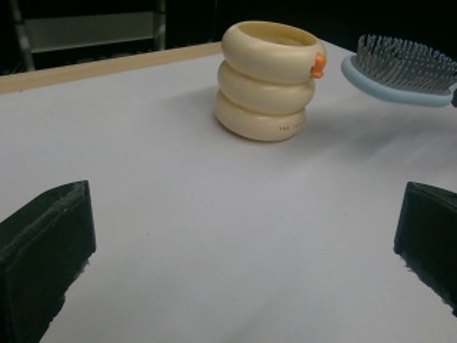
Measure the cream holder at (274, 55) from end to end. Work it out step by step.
Actual span ≈ 12.8 cm
Edge pixels: (255, 139), (278, 24)
Span in pixels = √((278 - 255)² + (139 - 24)²) = 117 px
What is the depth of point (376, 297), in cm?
20.6
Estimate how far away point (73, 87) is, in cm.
36.8
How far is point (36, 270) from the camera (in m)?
0.062
